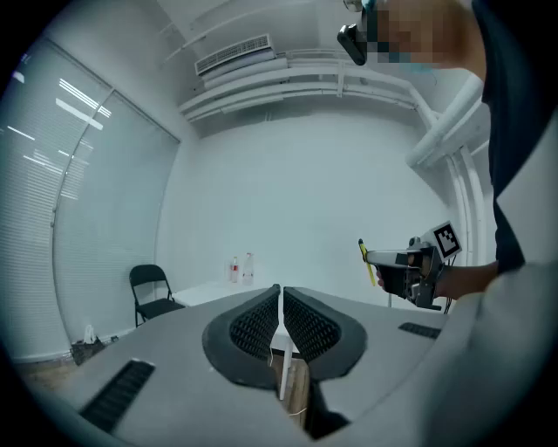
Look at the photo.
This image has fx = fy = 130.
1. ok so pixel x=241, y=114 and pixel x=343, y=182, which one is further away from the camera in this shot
Pixel x=241, y=114.
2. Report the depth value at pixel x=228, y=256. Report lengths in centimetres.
Around 124 cm.
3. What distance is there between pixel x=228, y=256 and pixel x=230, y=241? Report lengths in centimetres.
Around 15 cm.
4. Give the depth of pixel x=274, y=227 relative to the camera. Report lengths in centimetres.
Around 120 cm.
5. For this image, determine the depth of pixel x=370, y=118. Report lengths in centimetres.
Around 122 cm.
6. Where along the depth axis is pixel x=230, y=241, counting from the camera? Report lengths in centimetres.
Around 127 cm.
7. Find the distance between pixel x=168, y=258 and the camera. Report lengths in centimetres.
Around 135 cm.
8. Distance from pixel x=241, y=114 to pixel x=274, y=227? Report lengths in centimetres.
Around 185 cm.
